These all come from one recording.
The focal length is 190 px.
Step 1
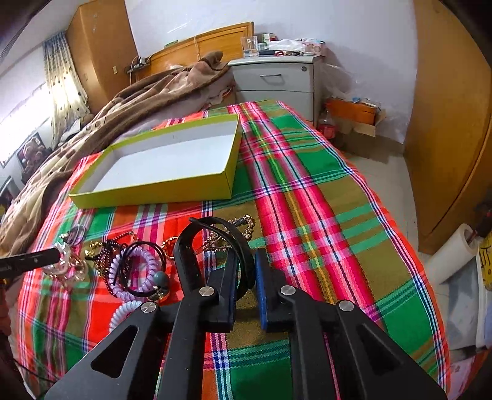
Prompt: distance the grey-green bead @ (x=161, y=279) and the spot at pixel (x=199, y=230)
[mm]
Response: 51

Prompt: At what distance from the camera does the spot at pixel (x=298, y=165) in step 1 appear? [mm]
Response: 209

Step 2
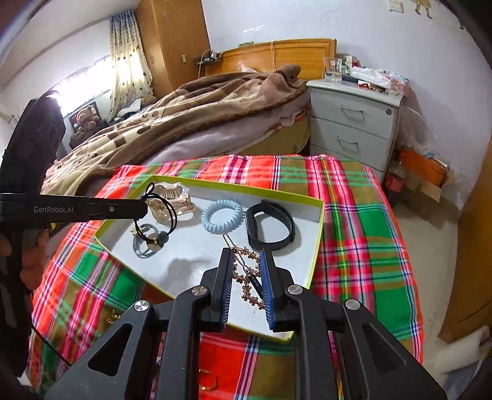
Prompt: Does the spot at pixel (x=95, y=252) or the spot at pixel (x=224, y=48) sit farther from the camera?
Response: spot at pixel (x=224, y=48)

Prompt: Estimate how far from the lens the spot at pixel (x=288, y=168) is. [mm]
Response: 296

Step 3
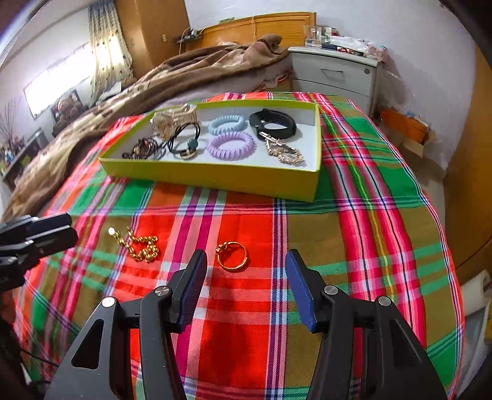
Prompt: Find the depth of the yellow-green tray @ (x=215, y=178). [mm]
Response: 162

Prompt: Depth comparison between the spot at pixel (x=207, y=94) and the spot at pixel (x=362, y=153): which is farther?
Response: spot at pixel (x=207, y=94)

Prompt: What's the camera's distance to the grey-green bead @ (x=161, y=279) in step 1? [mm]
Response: 131

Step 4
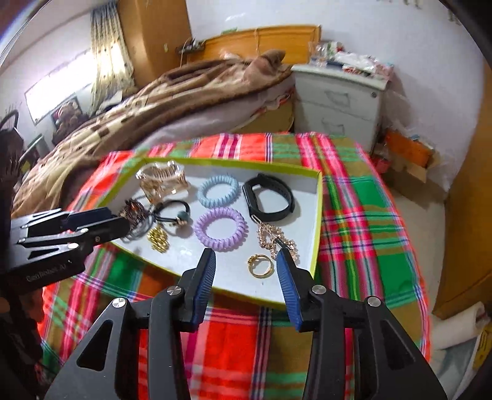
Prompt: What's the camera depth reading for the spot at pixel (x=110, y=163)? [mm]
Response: 352

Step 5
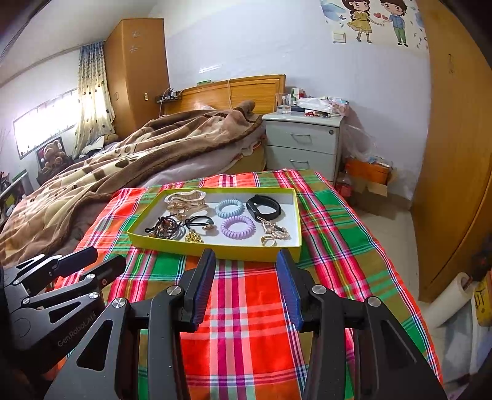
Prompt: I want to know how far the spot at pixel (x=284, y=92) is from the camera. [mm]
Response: 1123

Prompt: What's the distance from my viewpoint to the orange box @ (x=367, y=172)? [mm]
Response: 947

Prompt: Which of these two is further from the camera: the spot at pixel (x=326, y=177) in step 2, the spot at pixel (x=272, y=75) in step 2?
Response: spot at pixel (x=272, y=75) in step 2

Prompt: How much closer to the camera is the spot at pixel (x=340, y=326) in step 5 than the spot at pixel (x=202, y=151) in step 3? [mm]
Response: 164

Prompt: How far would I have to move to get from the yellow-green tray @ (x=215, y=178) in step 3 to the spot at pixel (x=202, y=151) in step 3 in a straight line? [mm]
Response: 73

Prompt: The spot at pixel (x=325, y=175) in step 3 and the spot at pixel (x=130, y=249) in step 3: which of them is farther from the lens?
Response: spot at pixel (x=325, y=175) in step 3

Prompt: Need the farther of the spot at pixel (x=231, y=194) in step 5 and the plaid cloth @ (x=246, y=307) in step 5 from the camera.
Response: spot at pixel (x=231, y=194) in step 5

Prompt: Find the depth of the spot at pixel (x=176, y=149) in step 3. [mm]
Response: 233

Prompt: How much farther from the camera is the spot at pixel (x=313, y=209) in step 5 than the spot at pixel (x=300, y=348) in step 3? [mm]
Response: 252

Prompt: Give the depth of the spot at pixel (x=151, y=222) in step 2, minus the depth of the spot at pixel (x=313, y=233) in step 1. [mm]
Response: 108

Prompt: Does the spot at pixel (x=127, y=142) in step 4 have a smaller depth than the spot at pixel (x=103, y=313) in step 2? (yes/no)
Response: No.

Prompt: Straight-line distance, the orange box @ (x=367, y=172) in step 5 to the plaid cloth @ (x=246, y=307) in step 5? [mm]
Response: 1097

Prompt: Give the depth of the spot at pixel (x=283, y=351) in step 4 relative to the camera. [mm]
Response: 116

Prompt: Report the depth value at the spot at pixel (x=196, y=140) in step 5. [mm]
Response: 776

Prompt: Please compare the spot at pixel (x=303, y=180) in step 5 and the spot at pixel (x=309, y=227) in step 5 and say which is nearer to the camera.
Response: spot at pixel (x=309, y=227) in step 5

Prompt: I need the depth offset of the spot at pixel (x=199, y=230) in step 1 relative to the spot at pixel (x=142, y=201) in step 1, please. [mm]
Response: -67

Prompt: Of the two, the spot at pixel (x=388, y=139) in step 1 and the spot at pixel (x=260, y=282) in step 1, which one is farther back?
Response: spot at pixel (x=388, y=139) in step 1

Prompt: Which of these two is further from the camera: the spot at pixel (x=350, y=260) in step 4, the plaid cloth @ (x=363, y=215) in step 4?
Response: plaid cloth @ (x=363, y=215) in step 4

